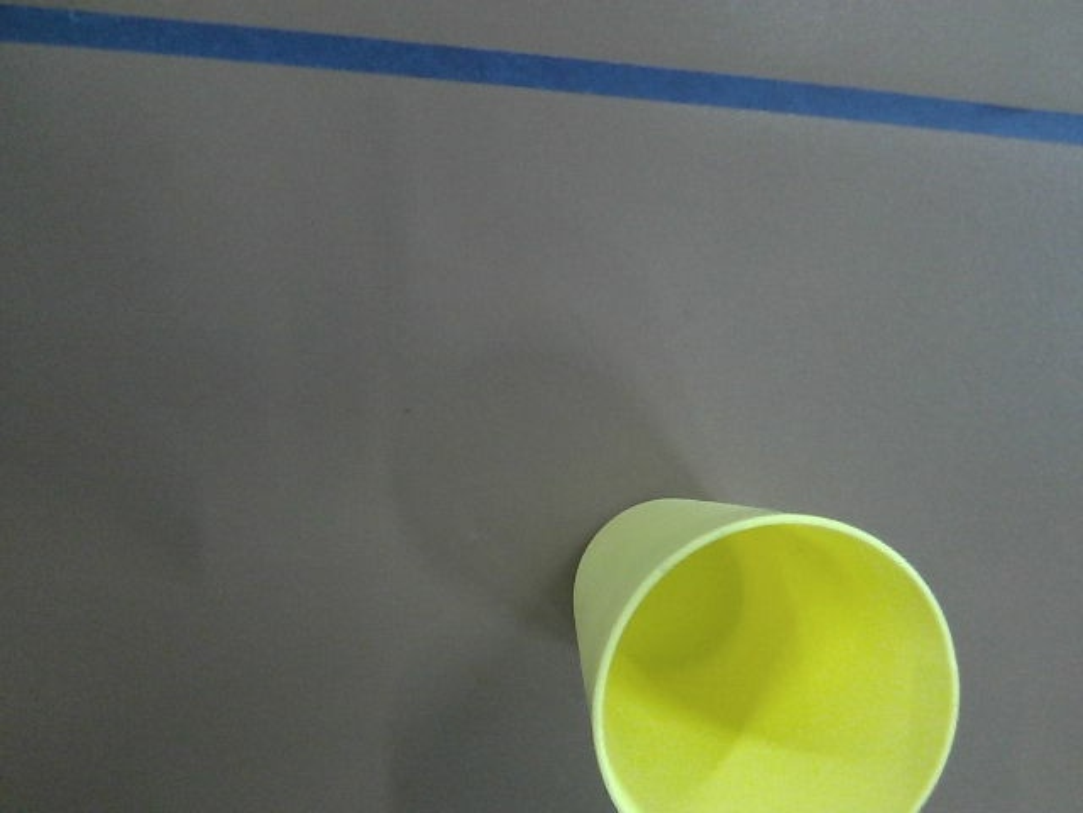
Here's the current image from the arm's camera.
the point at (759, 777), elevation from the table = 5.2 cm
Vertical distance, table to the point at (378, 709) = 0.0 cm
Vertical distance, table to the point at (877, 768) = 7.1 cm
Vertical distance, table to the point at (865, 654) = 5.7 cm
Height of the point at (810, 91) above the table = 0.0 cm
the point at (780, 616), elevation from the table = 2.3 cm
